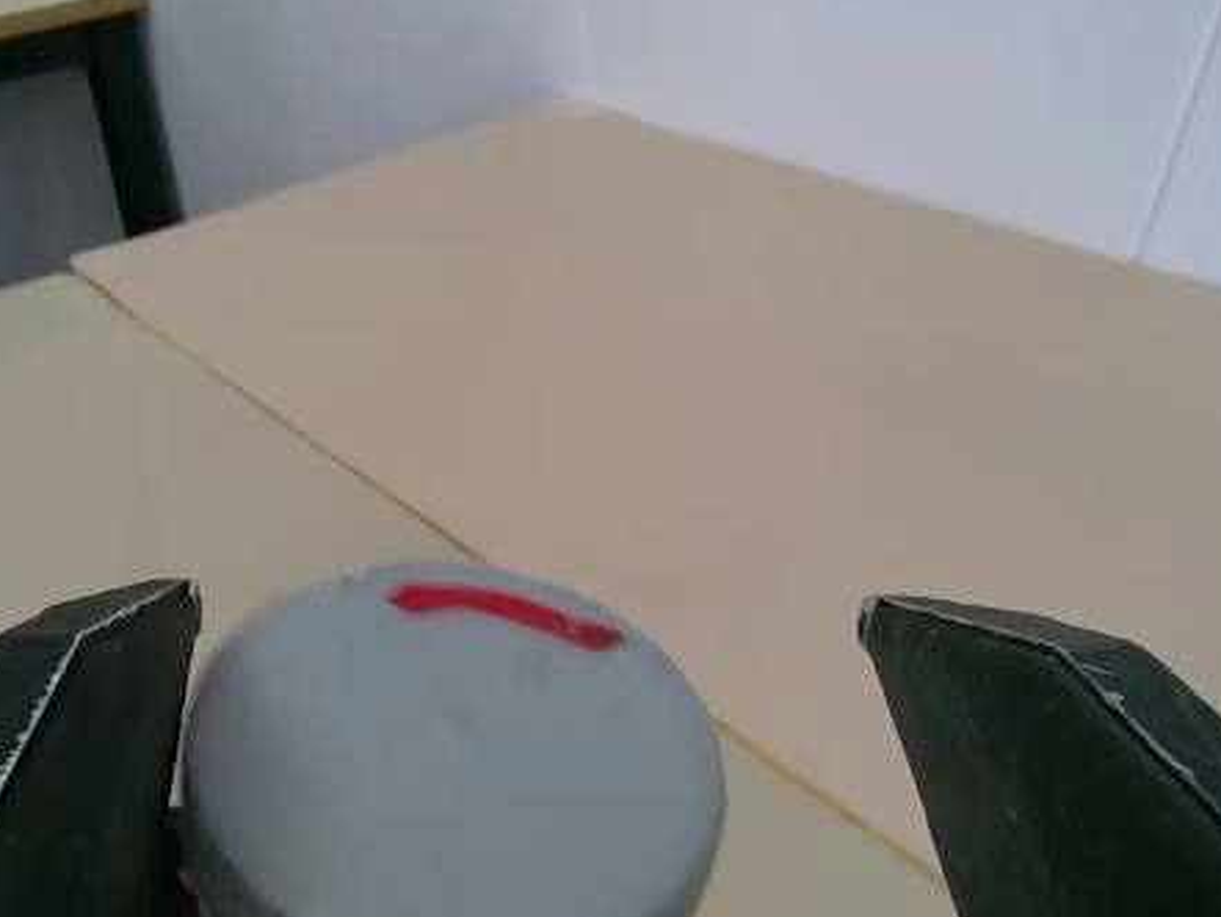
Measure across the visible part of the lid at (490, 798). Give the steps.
True size ~ 4.3 cm
Edge pixels: (189, 798), (722, 798)
Size in the image = 722 - 189 = 533 px
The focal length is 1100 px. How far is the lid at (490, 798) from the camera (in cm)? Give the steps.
Depth = focal length * true size / size in the image = 1100 * 4.3 / 533 = 8.9 cm
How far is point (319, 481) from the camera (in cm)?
43.8
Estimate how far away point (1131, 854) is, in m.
0.066
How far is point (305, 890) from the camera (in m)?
0.079
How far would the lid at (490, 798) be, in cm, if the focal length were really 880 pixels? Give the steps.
Depth = focal length * true size / size in the image = 880 * 4.3 / 533 = 7.1 cm
